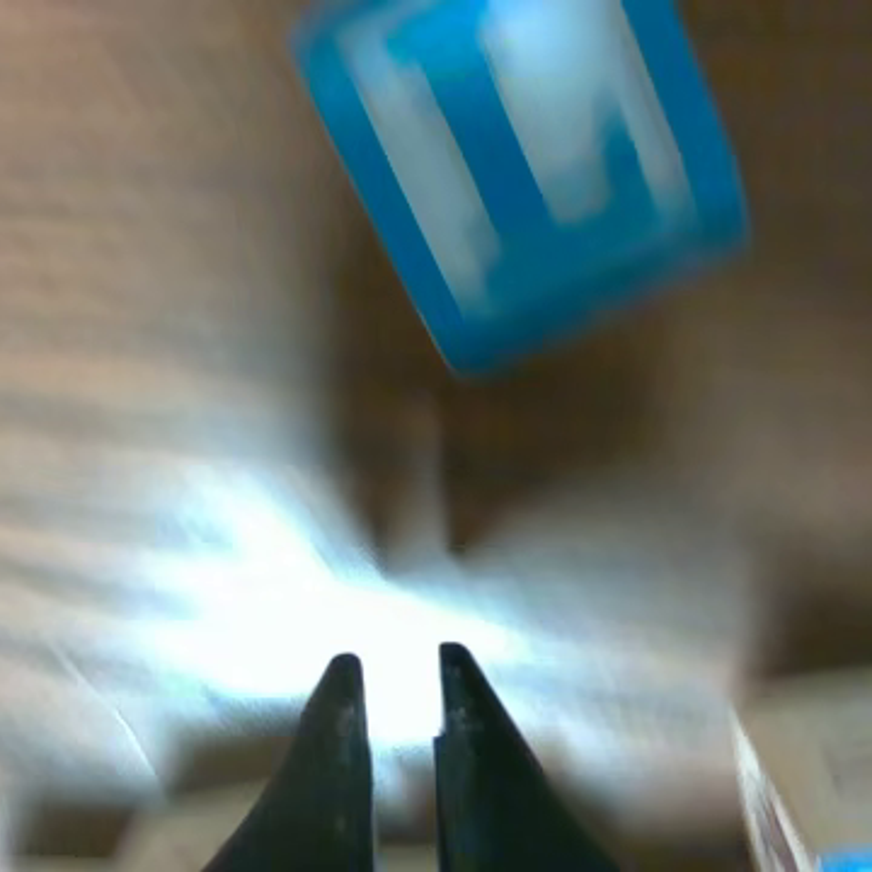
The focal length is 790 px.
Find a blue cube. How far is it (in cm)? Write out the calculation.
Pixel: (524, 124)
Edge pixels: (367, 210), (691, 52)
Apparent span = √((691 − 367)² + (210 − 52)²) = 360 px
Physical span ≈ 3.0 cm
Depth = focal length × physical span ÷ apparent span = 790 × 3.0 ÷ 360 = 6.6 cm
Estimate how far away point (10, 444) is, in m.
0.11
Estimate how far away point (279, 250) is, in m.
0.10
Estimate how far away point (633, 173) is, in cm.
6.8
